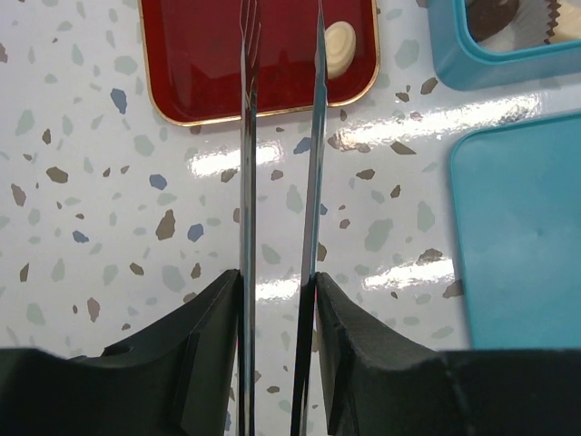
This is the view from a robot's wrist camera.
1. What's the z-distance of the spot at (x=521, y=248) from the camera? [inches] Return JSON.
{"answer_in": 9.8}
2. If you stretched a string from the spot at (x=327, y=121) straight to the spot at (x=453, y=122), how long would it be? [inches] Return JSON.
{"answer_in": 3.5}
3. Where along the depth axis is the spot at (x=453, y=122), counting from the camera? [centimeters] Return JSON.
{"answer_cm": 24.9}
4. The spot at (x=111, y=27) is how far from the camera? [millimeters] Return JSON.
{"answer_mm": 281}
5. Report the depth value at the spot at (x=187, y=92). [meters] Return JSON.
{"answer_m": 0.275}
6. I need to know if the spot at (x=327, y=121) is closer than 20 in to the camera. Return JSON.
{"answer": true}
